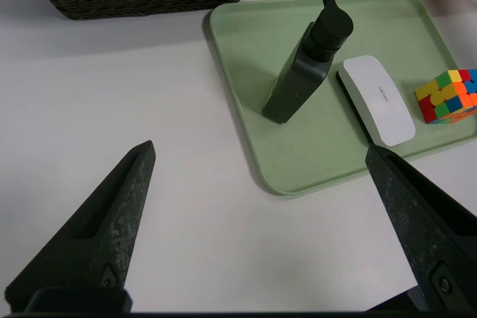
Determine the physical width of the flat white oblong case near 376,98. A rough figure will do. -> ~6 centimetres
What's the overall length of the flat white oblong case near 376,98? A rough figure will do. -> ~13 centimetres
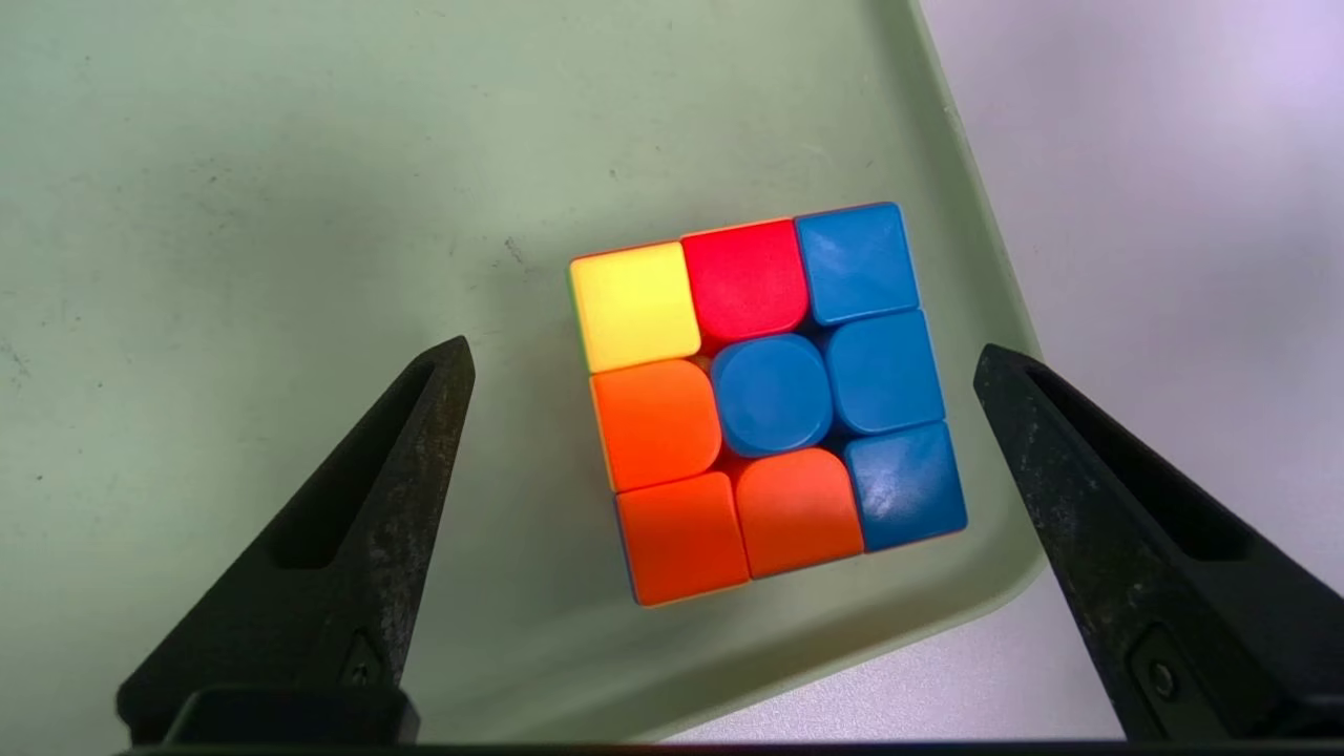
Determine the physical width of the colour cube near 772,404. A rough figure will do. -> ~5 centimetres
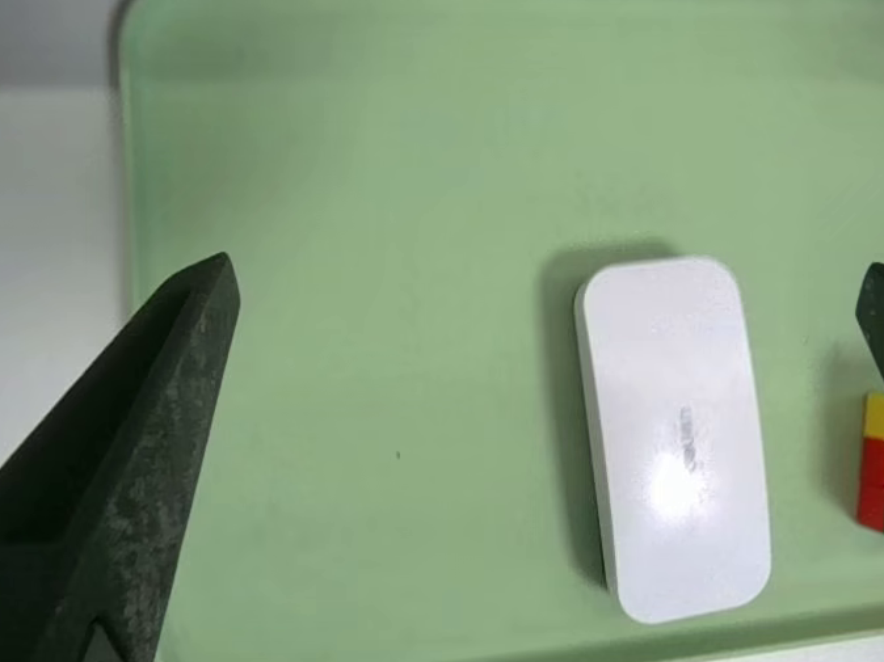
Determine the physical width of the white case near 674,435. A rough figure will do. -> ~6 centimetres
